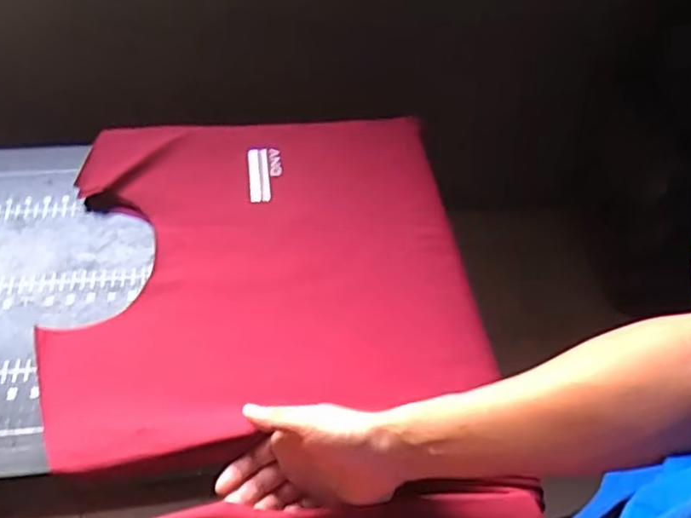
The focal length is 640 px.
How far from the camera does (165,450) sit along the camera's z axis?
0.516 m

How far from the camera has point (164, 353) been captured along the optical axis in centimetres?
57.8

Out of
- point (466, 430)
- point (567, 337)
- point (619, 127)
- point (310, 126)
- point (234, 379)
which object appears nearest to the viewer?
point (466, 430)

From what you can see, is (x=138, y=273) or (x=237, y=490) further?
(x=138, y=273)

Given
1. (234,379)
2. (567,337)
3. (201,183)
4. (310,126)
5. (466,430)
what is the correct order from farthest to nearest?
(567,337) → (310,126) → (201,183) → (234,379) → (466,430)

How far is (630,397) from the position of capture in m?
0.439

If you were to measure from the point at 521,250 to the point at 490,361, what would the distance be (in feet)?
2.219

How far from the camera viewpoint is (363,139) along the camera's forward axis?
2.667 ft

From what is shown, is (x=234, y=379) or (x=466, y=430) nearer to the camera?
(x=466, y=430)

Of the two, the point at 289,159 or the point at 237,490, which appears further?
the point at 289,159

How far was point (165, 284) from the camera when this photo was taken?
0.632 m

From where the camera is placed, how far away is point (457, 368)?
59.4cm

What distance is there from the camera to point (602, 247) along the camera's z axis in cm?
124.3

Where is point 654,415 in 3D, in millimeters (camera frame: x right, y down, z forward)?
(205, 104, 434)

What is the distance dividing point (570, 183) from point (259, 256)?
66.2 centimetres

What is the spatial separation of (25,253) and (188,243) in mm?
172

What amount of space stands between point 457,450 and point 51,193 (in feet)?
1.737

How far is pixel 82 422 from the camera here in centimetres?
52.8

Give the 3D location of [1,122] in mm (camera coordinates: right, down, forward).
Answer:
(-954, -379, 1728)

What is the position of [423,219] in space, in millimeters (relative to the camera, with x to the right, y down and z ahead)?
(87, -44, 716)

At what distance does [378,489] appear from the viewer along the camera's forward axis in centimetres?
50.3

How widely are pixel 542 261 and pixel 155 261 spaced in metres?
0.826

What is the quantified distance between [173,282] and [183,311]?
40 millimetres
